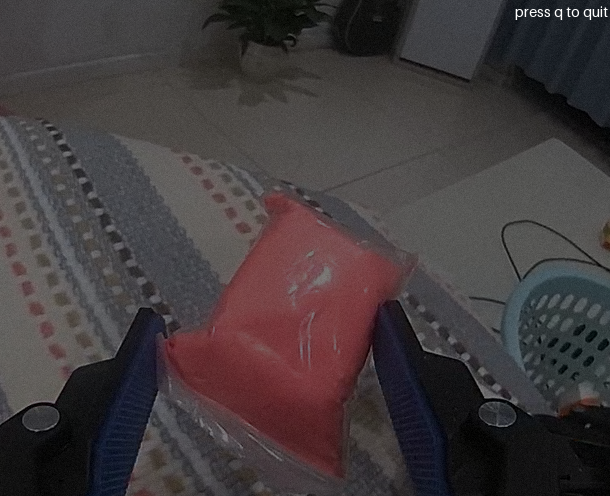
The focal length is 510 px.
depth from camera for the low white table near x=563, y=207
approx. 113.0 centimetres
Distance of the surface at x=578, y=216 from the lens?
approx. 111.9 centimetres
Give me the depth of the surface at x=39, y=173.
approx. 26.9 centimetres
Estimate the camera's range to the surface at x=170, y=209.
approx. 28.5 centimetres
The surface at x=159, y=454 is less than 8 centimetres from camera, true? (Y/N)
N
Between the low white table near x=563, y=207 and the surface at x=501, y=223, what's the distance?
approx. 24.9 centimetres
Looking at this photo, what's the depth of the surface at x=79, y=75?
approx. 169.7 centimetres
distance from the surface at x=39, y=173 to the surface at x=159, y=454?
approx. 17.7 centimetres
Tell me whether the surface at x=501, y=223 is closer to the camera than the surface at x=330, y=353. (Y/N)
N
